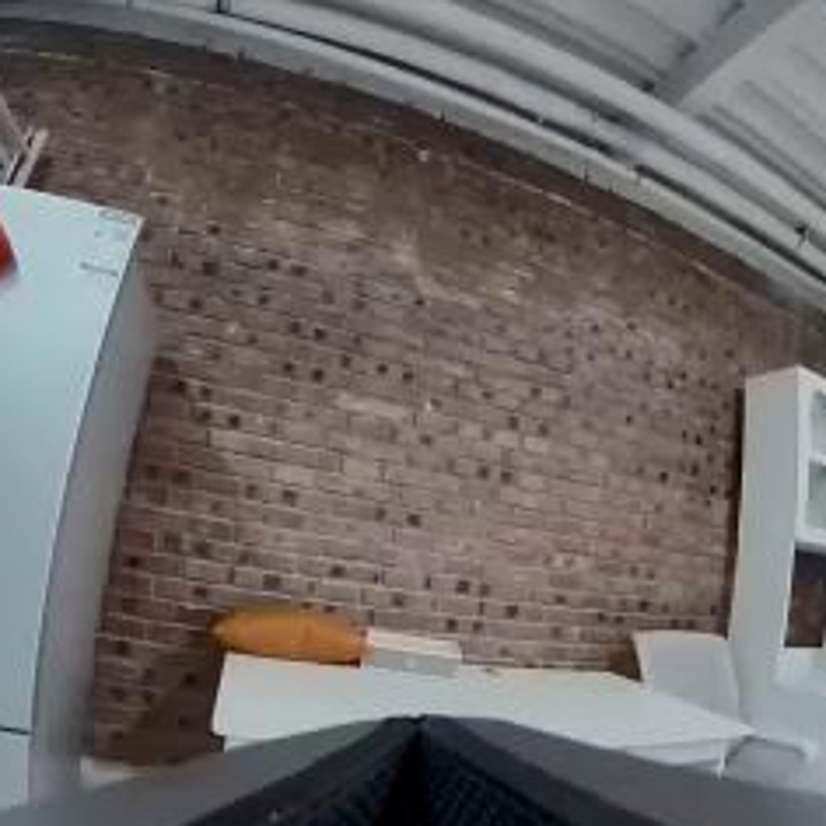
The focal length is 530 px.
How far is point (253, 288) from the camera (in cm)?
144.8
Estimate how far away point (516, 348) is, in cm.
173.3
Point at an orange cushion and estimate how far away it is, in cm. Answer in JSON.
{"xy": [309, 638], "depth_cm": 124.0}
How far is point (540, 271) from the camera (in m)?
1.81
